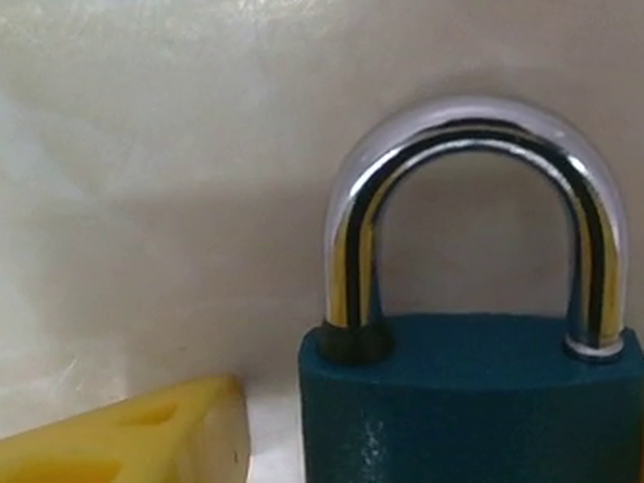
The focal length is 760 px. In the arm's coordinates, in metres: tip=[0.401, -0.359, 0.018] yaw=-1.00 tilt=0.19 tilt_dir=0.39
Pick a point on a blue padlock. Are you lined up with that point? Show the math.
Blue padlock: at (471, 482)
Spot straight below the gripper: (433, 417)
Gap right in the picture ≈ 0.003 m
Gap up in the picture ≈ 0.003 m
Picture right, in the arm's axes = (cos(yaw), sin(yaw)) = (cos(-1.00), sin(-1.00)) = (0.540, -0.841)
Picture up, in the arm's axes = (-sin(yaw), cos(yaw)) = (0.841, 0.540)
Move = gap right × picture right + gap up × picture up = 0.003 × (0.540, -0.841) + 0.003 × (0.841, 0.540) = (0.004, -0.001) m
Target = tip + move = (0.401, -0.359) + (0.004, -0.001) = (0.405, -0.360) m
Length of the move = √(0.004² + (-0.001)²) = 0.004 m
Lined up (within 0.02 m)? 0.004 < 0.02, so yes
